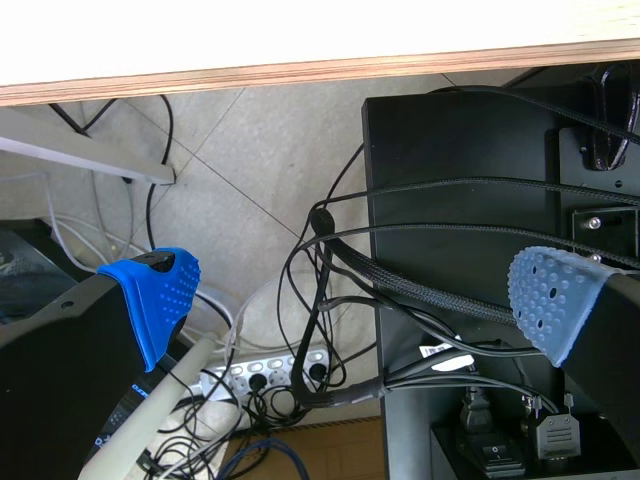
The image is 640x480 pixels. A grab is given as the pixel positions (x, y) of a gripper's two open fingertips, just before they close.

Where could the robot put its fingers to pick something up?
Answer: [[469, 244], [472, 207]]

